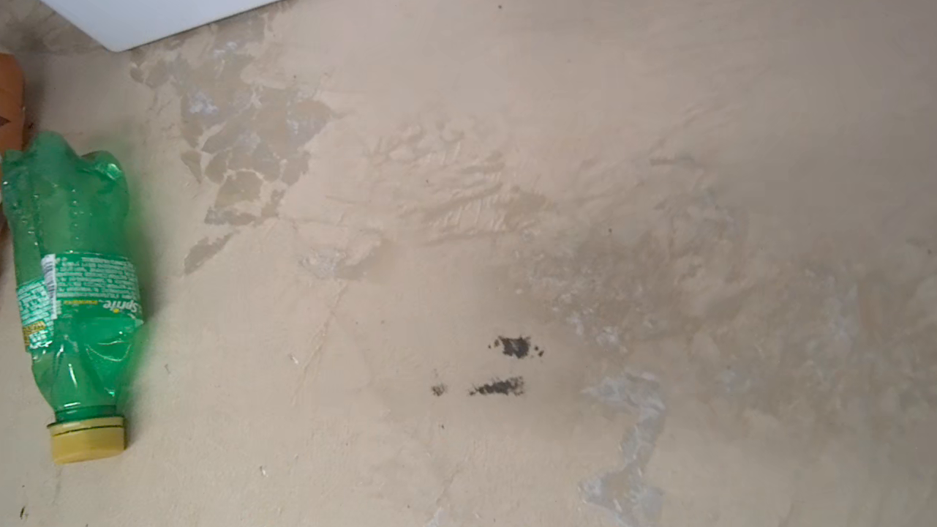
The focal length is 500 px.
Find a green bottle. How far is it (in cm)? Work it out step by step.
Position in the image: (63, 192)
Endpoints: (55, 134), (105, 456)
Apparent size = √((105 − 55)² + (456 − 134)²) = 326 px
Real size ≈ 15.7 cm
Distance = focal length × real size ÷ apparent size = 500 × 15.7 ÷ 326 = 24.1 cm
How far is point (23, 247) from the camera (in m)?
0.256
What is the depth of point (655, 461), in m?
0.194
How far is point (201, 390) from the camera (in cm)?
26.0
